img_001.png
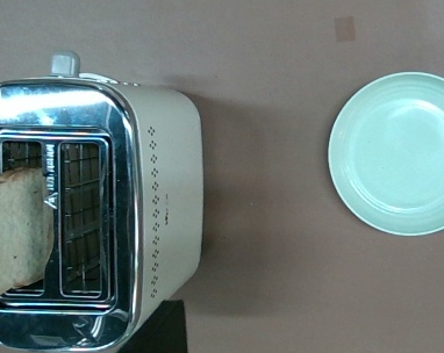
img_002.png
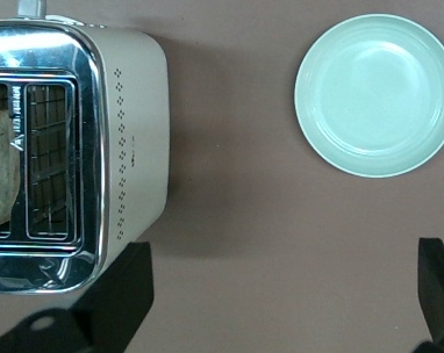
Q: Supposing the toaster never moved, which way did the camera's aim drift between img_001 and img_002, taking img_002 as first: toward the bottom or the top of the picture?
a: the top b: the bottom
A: a
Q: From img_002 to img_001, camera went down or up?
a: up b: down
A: a
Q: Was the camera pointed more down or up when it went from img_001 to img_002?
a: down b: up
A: a
